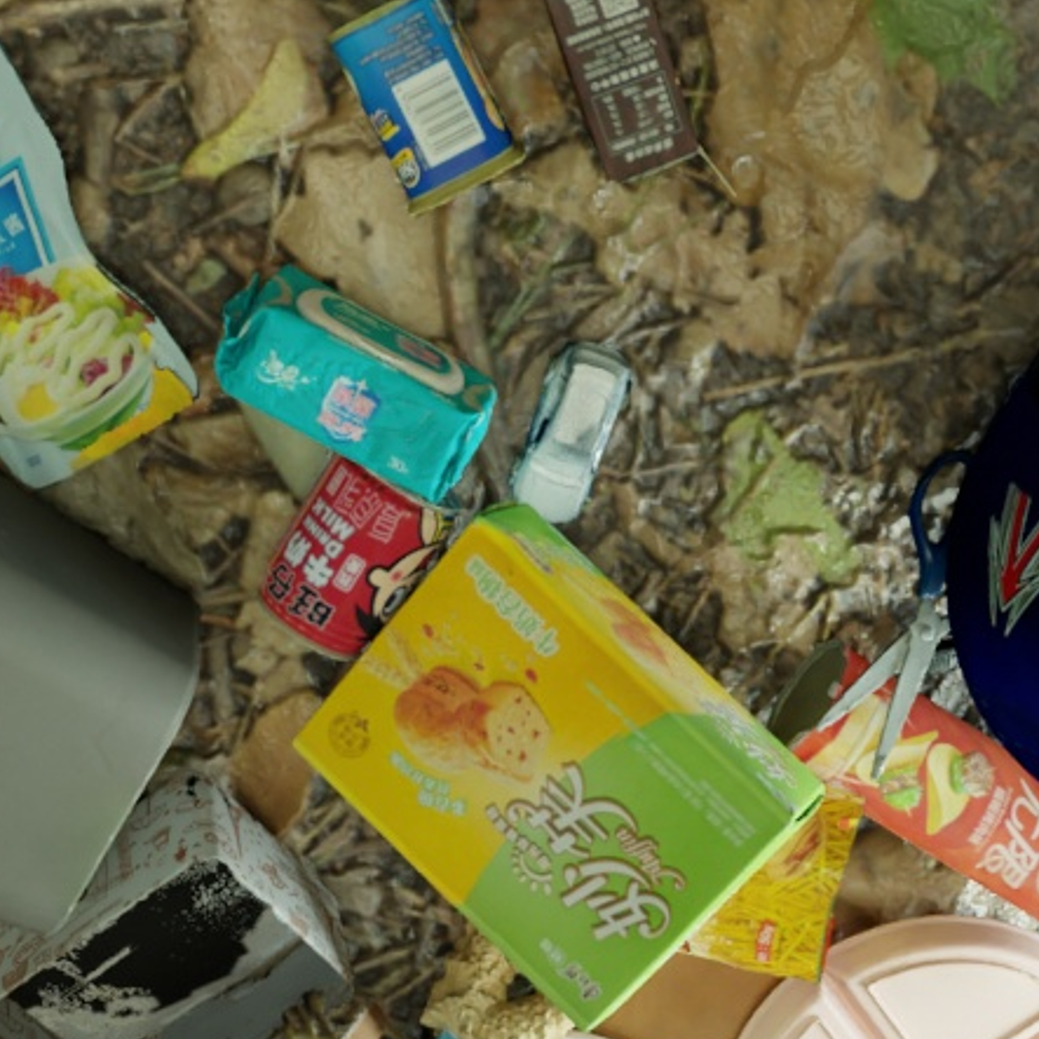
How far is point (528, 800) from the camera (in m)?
1.004
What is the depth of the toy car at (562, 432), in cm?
104.5
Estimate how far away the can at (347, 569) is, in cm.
104.5
